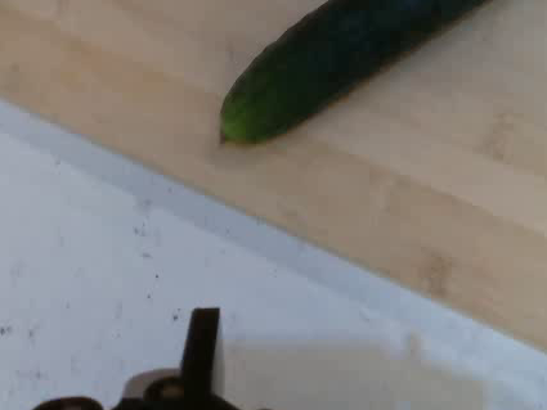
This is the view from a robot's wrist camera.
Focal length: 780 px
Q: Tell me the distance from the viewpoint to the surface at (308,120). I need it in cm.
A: ~39.6 centimeters.
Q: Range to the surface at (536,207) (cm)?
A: ~37.5 centimeters.
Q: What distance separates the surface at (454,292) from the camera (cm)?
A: ~37.9 centimeters.
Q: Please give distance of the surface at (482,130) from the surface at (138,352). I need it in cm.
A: ~20.6 centimeters.
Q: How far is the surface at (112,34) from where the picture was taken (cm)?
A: ~41.8 centimeters.
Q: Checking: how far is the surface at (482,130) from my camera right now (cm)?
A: ~38.1 centimeters.
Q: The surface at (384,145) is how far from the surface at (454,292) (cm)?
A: ~7.9 centimeters.
